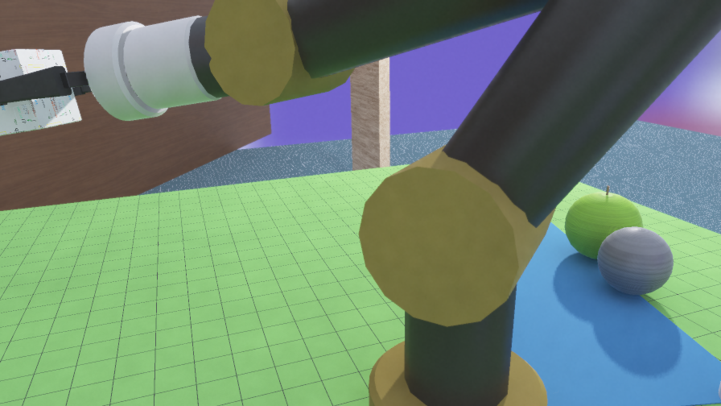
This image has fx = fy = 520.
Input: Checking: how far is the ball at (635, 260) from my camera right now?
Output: about 488 mm
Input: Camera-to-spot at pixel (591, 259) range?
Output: about 598 mm
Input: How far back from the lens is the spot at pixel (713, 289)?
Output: about 528 mm
